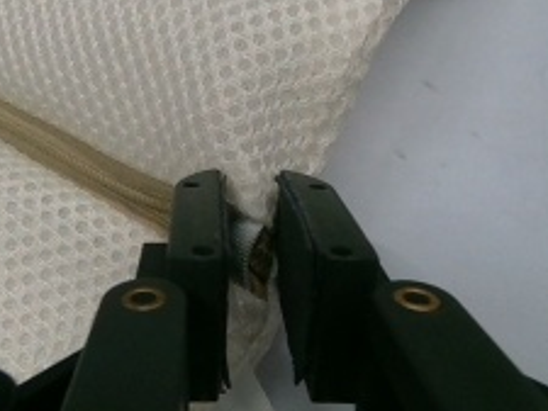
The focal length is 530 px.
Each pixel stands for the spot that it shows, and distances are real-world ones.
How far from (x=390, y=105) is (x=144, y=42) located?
7.3 cm

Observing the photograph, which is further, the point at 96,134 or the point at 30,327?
the point at 96,134

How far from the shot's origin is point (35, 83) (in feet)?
0.422

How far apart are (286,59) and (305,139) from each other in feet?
0.056

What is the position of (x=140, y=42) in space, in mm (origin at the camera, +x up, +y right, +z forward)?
(38, -31, 118)

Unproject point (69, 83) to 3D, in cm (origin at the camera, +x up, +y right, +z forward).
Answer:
(3.0, -5.0, 12.4)

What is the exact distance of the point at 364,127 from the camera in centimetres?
15.2

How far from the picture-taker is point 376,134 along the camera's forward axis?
0.493ft

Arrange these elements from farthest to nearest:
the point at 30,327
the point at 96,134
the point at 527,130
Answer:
1. the point at 527,130
2. the point at 96,134
3. the point at 30,327

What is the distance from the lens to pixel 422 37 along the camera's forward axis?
0.553ft

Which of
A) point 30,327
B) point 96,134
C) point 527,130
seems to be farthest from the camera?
point 527,130

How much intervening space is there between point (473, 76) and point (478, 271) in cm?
6.1

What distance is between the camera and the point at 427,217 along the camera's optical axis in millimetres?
139

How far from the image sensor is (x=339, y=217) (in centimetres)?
8.6

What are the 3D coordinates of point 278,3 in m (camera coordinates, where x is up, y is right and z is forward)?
(0.044, 0.001, 0.114)

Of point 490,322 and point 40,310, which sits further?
point 490,322

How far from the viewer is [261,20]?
0.112 meters

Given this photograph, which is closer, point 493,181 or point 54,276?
point 54,276

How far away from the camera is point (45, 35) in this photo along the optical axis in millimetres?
131

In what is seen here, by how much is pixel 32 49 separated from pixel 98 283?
2.67 inches

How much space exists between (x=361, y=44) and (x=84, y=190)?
0.070 metres

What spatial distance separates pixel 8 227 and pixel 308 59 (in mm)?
75

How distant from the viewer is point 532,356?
0.123m
